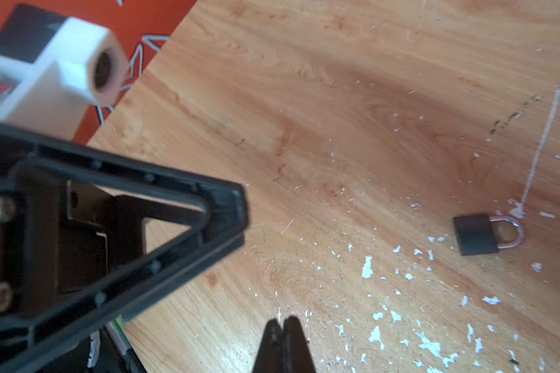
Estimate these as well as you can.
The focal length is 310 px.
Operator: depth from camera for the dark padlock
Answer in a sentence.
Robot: It's roughly 26.7 cm from the lens.
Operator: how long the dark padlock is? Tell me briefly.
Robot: 5.6 cm.
